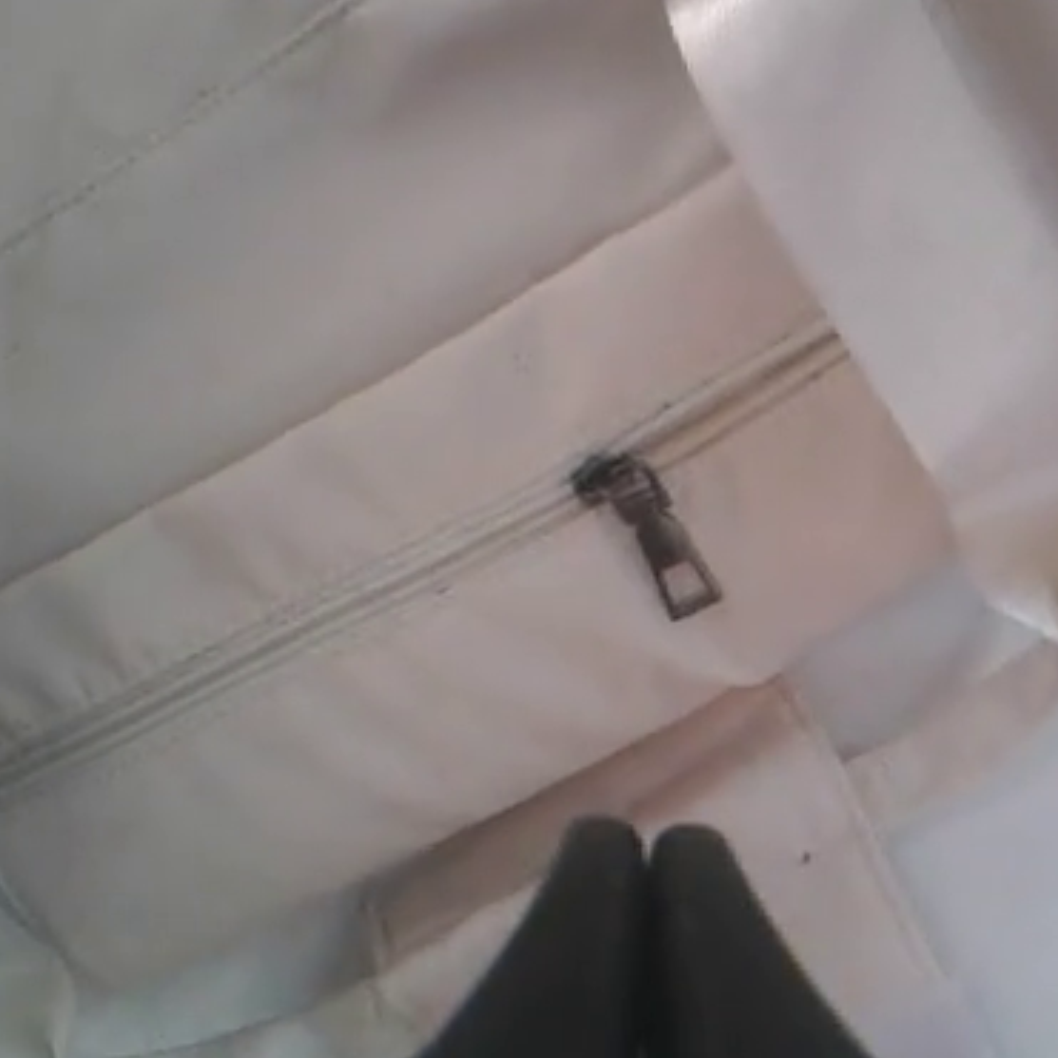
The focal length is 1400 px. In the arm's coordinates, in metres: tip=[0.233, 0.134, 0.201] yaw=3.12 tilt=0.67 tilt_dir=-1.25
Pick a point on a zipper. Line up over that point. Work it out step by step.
Zipper: pixel (623, 477)
Going straight down, the gripper lands at: (851, 945)
Offset right in the image ≈ -0.034 m
Offset up in the image ≈ 0.082 m
Image right, in the arm's axes = (cos(yaw), sin(yaw)) = (cos(3.12), sin(3.12)) = (-1.000, 0.022)
Image up, in the arm's axes = (-sin(yaw), cos(yaw)) = (-0.022, -1.000)
Move = offset right × image right + offset up × image up = -0.034 × (-1.000, 0.022) + 0.082 × (-0.022, -1.000) = (0.032, -0.083) m
Target = tip + move = (0.233, 0.134) + (0.032, -0.083) = (0.265, 0.051) m
Length of the move = √(0.032² + (-0.083)²) = 0.089 m
Lined up already (within 0.02 m)? 0.089 ≥ 0.02, so no
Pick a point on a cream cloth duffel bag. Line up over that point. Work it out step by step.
Cream cloth duffel bag: pixel (394, 403)
Going straight down, the gripper lands at: (851, 945)
Offset right in the image ≈ -0.073 m
Offset up in the image ≈ 0.094 m
Image right, in the arm's axes = (cos(yaw), sin(yaw)) = (cos(3.12), sin(3.12)) = (-1.000, 0.022)
Image up, in the arm's axes = (-sin(yaw), cos(yaw)) = (-0.022, -1.000)
Move = offset right × image right + offset up × image up = -0.073 × (-1.000, 0.022) + 0.094 × (-0.022, -1.000) = (0.071, -0.096) m
Target = tip + move = (0.233, 0.134) + (0.071, -0.096) = (0.304, 0.038) m
Length of the move = √(0.071² + (-0.096)²) = 0.119 m
Lined up already (within 0.02 m)? 0.119 ≥ 0.02, so no
